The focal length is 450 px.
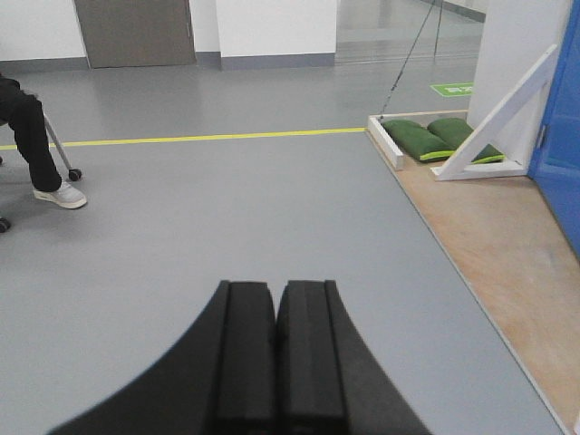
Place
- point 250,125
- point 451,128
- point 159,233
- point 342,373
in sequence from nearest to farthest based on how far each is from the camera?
1. point 342,373
2. point 159,233
3. point 451,128
4. point 250,125

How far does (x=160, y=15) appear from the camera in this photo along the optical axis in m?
3.81

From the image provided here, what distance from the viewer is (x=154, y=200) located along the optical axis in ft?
6.43

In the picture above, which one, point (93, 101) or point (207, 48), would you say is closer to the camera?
point (93, 101)

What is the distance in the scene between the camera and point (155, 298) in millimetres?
1428

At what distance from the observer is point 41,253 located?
1.66 meters

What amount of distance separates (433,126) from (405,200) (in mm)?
722

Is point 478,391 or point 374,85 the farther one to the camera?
point 374,85

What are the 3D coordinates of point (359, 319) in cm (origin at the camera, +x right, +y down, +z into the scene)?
(23.6, 36.1, 131.7)

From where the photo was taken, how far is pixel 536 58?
1.87 meters

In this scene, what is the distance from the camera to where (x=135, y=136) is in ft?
8.58

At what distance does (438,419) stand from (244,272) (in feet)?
2.39

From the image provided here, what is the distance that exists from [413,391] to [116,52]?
3755 millimetres

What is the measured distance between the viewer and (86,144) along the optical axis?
8.307 feet

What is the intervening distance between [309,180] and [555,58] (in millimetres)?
1091

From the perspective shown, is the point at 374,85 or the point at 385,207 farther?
the point at 374,85

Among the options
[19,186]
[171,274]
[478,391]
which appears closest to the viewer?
[478,391]

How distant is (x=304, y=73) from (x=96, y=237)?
238.6 centimetres

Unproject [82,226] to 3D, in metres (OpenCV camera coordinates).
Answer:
(-0.790, 0.120, 1.811)

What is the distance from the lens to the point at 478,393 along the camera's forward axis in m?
1.10

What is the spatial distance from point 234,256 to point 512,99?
4.214 feet

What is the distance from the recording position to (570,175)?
162.7 centimetres

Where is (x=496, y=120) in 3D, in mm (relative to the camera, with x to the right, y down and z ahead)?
(905, -314, 1877)
